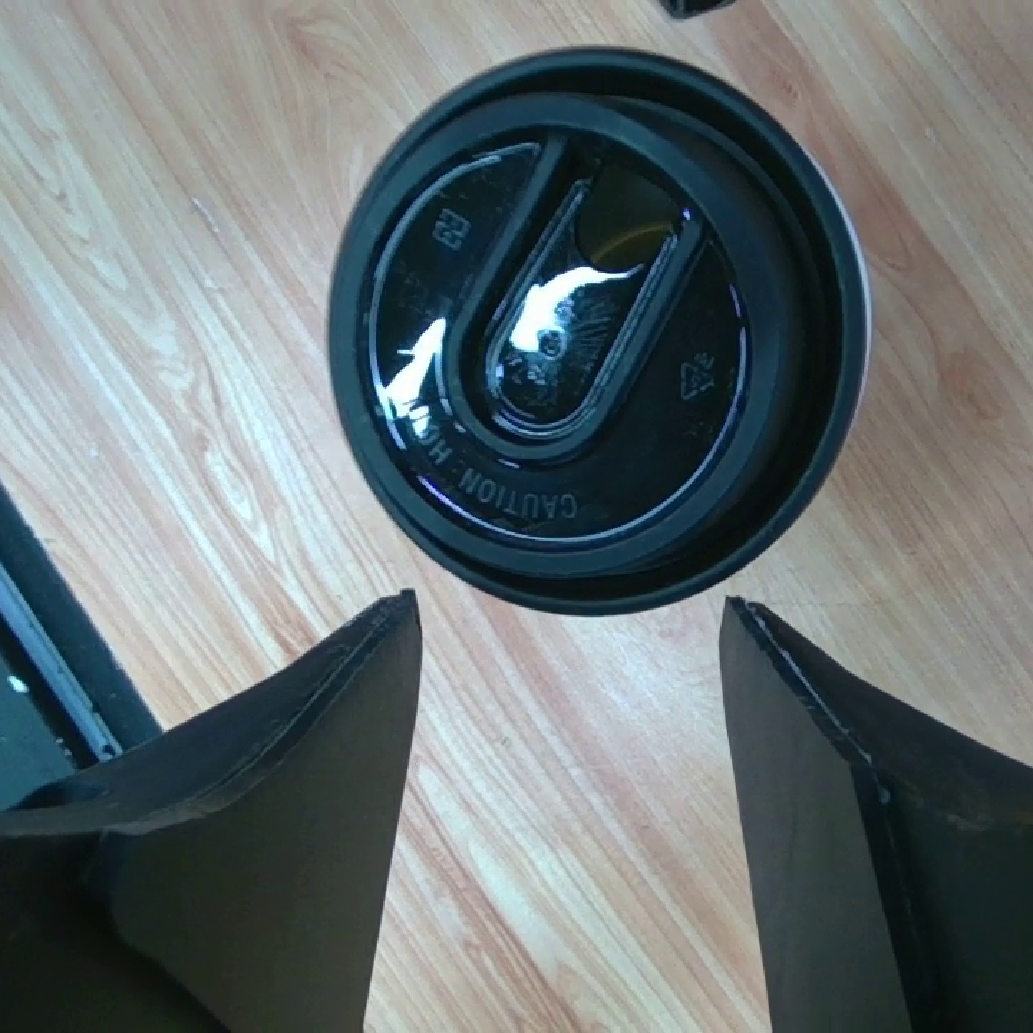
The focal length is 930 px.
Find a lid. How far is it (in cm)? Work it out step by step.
Pixel: (590, 342)
Opposite edges: (380, 496), (780, 187)
Apparent size = sqrt((780 - 380)^2 + (496 - 187)^2) = 505 px
Real size: about 7.7 cm
Depth = focal length * real size / apparent size = 930 * 7.7 / 505 = 14.2 cm
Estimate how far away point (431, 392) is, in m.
0.142
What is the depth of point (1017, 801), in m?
0.069
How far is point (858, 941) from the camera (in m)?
0.077
